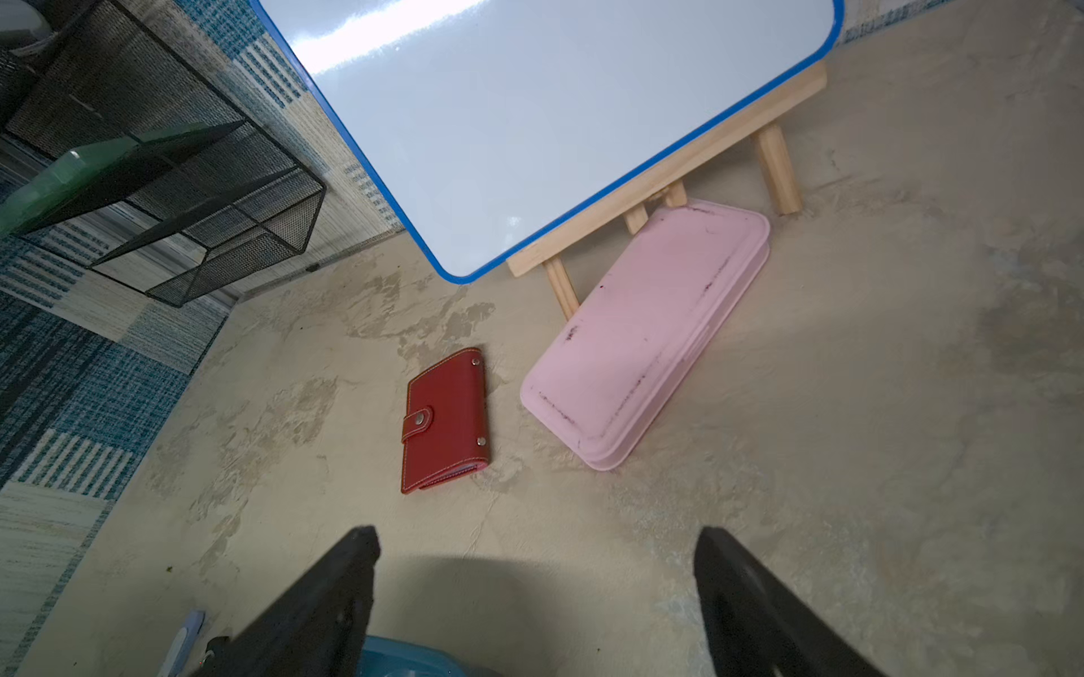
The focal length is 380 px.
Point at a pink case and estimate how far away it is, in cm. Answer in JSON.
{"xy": [607, 374], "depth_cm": 25.8}
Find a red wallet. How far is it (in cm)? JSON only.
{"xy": [446, 433], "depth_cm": 31.5}
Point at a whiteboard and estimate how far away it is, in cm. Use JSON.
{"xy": [498, 109], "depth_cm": 24.4}
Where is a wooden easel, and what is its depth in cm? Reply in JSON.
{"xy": [754, 121], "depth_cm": 23.8}
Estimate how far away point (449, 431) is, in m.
0.313
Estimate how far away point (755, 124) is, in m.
0.239
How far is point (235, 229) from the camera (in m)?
0.653
